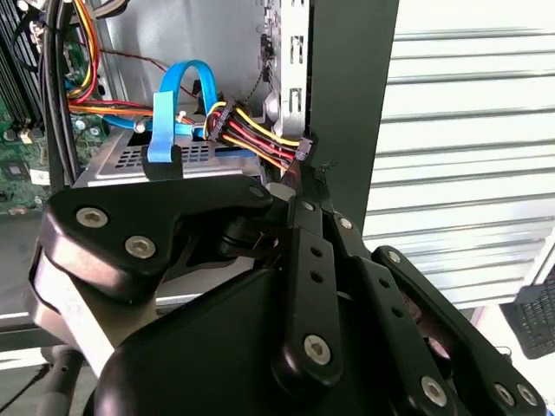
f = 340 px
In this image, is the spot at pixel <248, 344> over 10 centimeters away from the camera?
nope

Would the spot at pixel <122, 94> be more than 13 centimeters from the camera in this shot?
yep

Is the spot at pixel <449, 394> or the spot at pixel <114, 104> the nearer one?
the spot at pixel <449, 394>

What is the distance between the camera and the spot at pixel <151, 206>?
8.4 centimeters

